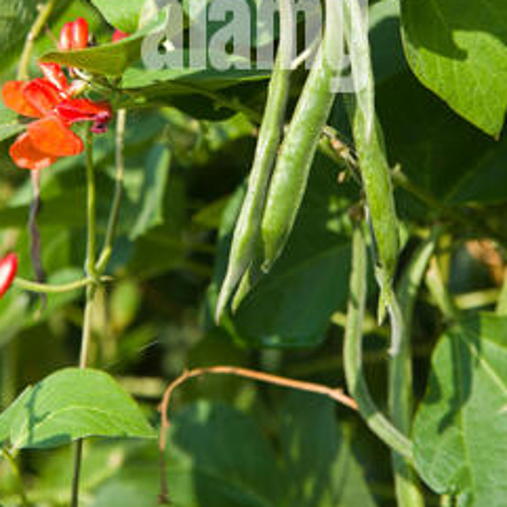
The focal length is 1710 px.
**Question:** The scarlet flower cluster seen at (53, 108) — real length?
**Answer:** 3.2 in

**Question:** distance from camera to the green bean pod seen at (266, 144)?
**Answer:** 31.2 in

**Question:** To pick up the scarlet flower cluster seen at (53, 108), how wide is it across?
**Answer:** 2.1 in

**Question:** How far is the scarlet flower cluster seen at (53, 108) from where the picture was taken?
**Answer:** 34.2 in

